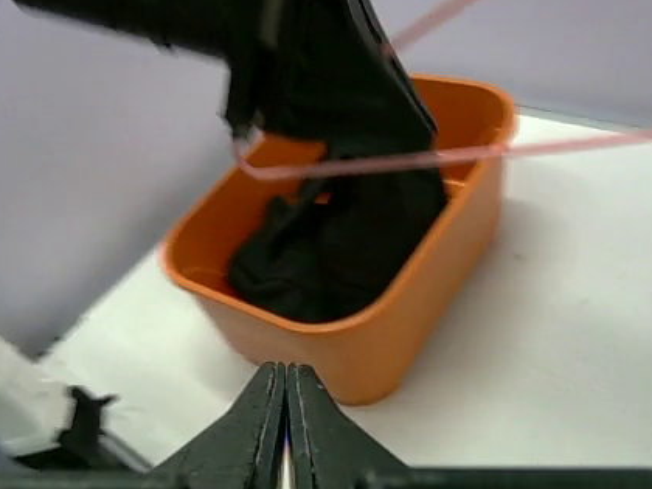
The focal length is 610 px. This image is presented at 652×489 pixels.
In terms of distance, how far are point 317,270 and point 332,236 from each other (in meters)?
0.044

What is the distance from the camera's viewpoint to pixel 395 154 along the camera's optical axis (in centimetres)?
30.8

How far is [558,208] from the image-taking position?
30.34 inches

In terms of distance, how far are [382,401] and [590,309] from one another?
24.1 cm

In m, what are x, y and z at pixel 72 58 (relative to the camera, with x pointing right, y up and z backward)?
(-0.321, 0.235, -0.767)

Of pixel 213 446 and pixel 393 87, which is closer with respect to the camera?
pixel 213 446

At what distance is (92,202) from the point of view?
847mm

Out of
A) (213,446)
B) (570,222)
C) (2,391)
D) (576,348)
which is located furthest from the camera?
(570,222)

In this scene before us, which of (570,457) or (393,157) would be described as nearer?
(393,157)

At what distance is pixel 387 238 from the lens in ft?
1.955

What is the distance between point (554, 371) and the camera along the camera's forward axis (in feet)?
2.024

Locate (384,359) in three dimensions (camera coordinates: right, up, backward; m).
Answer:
(0.054, -0.109, -0.578)

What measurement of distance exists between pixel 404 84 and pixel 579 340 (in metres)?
0.448

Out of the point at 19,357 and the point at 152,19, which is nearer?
the point at 152,19

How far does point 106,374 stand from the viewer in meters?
0.740

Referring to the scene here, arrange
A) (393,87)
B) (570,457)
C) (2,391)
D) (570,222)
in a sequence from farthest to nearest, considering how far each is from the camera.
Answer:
(570,222) > (570,457) > (2,391) > (393,87)

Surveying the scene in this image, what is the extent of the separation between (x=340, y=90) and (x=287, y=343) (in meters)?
0.323

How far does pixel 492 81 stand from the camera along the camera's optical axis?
95.9 cm

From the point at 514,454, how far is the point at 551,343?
0.131 m

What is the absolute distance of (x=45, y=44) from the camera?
2.414 feet

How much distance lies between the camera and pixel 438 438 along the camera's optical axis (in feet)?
1.941

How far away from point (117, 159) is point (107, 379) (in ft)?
1.041

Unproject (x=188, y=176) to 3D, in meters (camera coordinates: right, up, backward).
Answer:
(-0.223, 0.109, -0.986)
